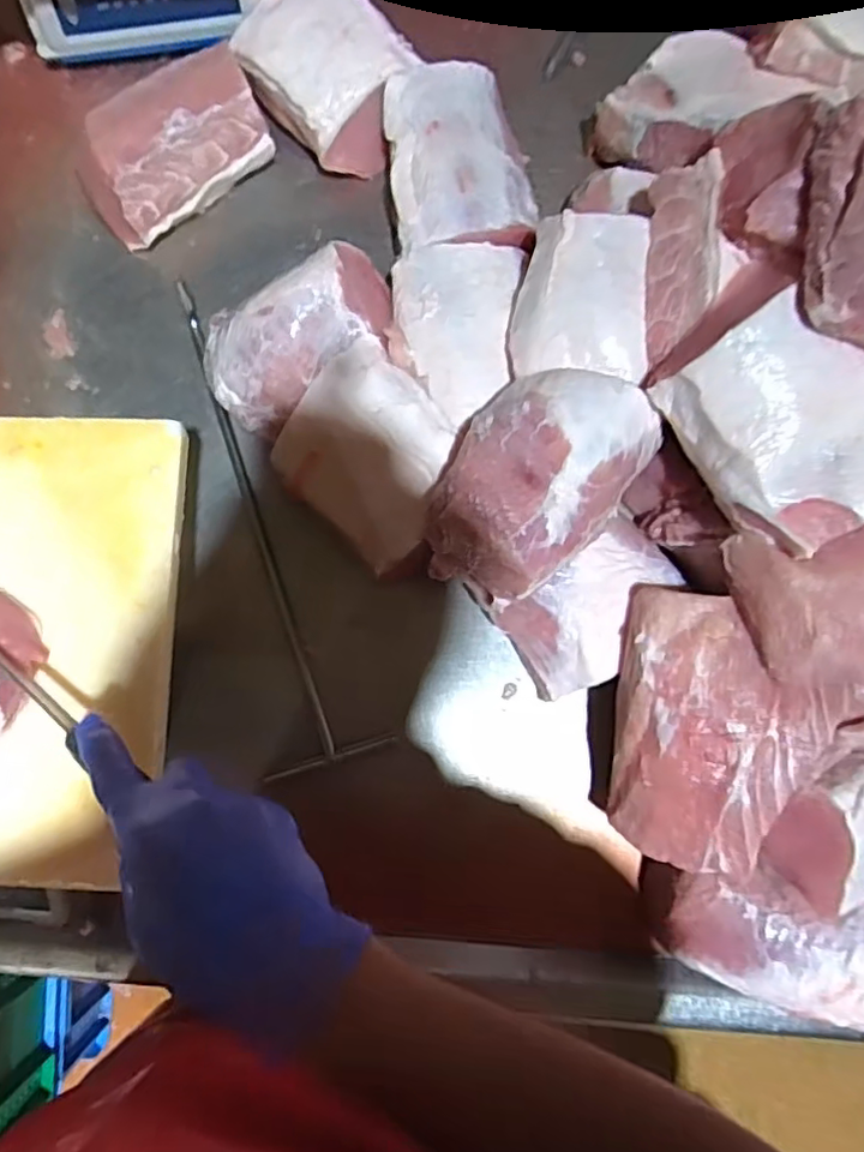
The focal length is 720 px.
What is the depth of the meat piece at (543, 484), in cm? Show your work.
Opposite edges: (605, 374), (464, 583)
Real size ≈ 18.1 cm
Apparent size = √((605 − 464)² + (583 − 374)²) = 252 px
Depth = focal length × real size ÷ apparent size = 720 × 18.1 ÷ 252 = 51.7 cm
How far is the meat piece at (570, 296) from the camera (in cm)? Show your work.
Opposite edges: (578, 211), (578, 369)
Real size ≈ 11.7 cm
Apparent size = 369 − 211 = 158 px
Depth = focal length × real size ÷ apparent size = 720 × 11.7 ÷ 158 = 53.3 cm
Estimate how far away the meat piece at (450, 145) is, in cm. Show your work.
Opposite edges: (457, 60), (457, 241)
Real size ≈ 15.5 cm
Apparent size = 241 − 60 = 181 px
Depth = focal length × real size ÷ apparent size = 720 × 15.5 ÷ 181 = 61.7 cm
